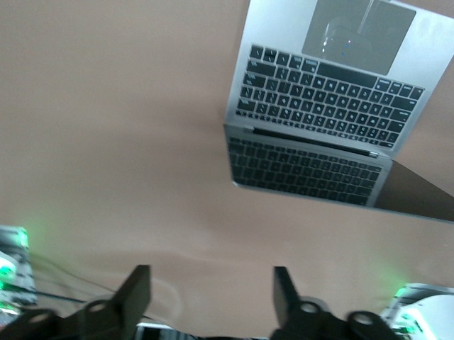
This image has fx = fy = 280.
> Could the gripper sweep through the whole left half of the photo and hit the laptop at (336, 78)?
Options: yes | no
no
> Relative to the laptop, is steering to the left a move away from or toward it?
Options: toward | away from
away from
